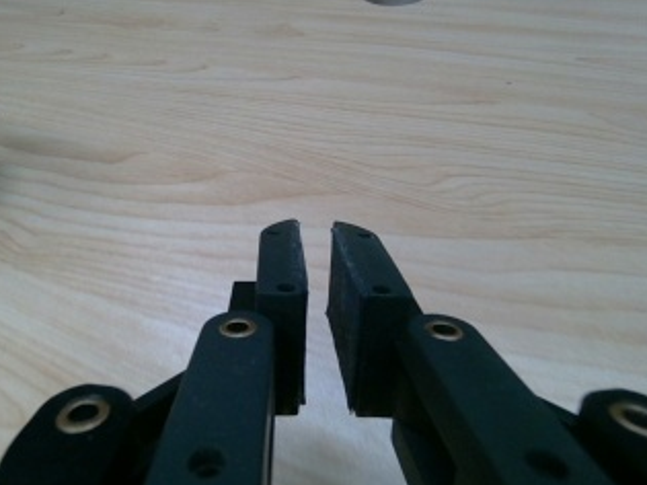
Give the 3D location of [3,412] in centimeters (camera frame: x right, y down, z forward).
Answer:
(-10.3, 5.5, 13.4)

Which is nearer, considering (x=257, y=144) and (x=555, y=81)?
(x=257, y=144)

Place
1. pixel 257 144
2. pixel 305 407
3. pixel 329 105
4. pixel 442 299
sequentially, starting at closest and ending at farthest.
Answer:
pixel 305 407, pixel 442 299, pixel 257 144, pixel 329 105

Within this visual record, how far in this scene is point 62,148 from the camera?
231 millimetres

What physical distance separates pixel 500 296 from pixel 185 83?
22.3cm

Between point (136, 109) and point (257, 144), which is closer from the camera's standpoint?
point (257, 144)

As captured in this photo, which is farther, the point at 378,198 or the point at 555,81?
the point at 555,81

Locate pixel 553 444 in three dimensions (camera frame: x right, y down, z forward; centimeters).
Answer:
(2.5, 2.3, 5.2)

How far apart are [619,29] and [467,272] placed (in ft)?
0.815

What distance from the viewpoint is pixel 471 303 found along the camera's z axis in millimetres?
163

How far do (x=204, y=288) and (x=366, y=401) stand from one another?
0.332 ft

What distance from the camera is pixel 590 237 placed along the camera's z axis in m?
0.185

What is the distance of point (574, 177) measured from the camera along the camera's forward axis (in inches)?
8.23

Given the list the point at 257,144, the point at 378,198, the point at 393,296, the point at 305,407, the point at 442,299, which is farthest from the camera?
the point at 257,144

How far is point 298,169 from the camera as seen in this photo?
21.4cm

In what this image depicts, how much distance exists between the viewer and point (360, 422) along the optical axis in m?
0.134

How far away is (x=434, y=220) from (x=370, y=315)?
122mm

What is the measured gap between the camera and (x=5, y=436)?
0.128 meters

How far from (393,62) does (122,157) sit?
0.176m

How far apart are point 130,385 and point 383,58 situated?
246 mm

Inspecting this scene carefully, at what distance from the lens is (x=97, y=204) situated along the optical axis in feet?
0.655

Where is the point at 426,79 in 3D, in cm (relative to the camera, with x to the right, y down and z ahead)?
(6.0, -9.7, 27.1)

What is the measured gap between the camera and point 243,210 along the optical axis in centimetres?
19.5
